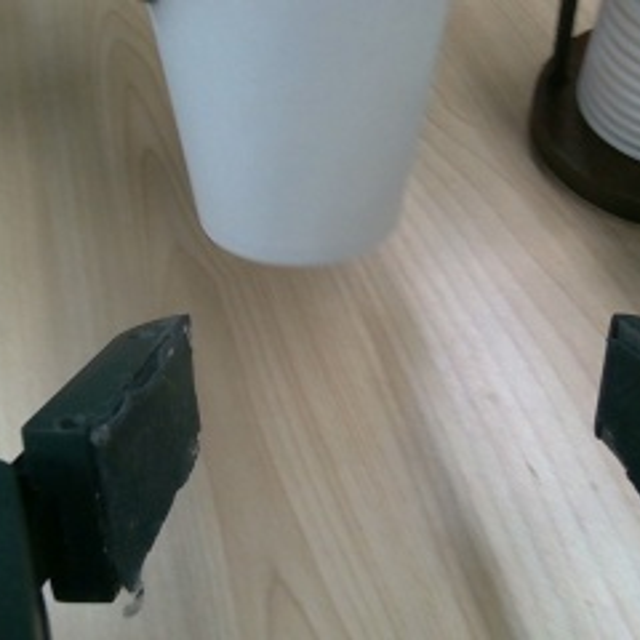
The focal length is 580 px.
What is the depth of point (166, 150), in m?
0.253
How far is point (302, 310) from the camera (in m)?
0.205
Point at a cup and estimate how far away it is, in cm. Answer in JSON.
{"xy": [300, 73], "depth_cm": 10.6}
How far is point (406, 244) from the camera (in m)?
0.215
